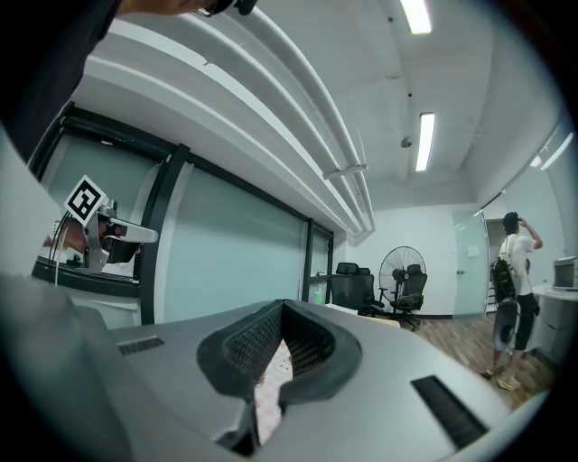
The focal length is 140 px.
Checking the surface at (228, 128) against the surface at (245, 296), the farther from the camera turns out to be the surface at (245, 296).
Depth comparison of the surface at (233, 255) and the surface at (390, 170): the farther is the surface at (390, 170).
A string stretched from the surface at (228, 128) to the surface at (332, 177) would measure 94.7 cm.
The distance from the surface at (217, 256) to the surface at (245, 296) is 44.2 cm.
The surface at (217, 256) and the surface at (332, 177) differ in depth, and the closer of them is the surface at (217, 256).
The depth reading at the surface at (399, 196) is 261.5 cm.
